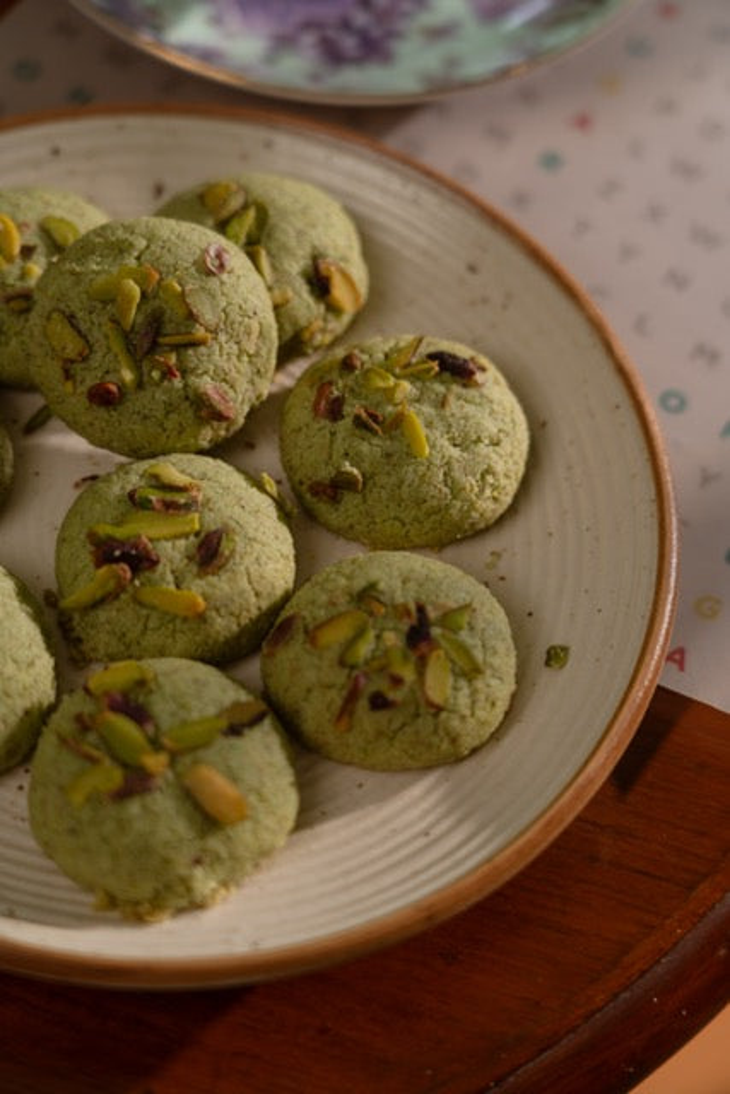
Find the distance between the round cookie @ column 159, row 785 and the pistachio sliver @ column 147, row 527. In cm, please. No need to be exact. around 5 centimetres
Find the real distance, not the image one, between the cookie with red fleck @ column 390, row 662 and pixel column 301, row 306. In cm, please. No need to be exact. around 9 centimetres
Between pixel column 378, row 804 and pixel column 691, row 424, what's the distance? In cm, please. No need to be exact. around 12 centimetres
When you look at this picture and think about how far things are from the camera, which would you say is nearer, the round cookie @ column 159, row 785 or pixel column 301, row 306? the round cookie @ column 159, row 785
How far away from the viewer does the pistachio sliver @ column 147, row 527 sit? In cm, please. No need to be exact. around 38 centimetres
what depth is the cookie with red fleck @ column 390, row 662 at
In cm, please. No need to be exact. around 37 centimetres
